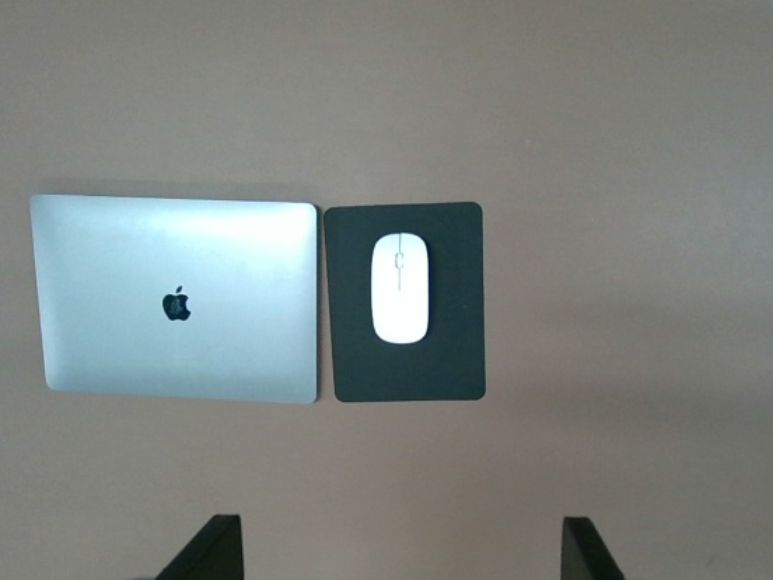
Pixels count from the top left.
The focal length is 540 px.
Q1. Gripper needs to go left or right to reach the mouse at (x=401, y=252)?
A1. left

Q2. Robot, how far forward along the approach axis is the mouse at (x=401, y=252) from your fingertips? Roughly is fine. Say it as you would aloud.
A2. four hundred one millimetres

Q3. In this camera frame, is the mouse at (x=401, y=252) above or below where the gripper is pointing, i.e. should it move up or down?
A3. up

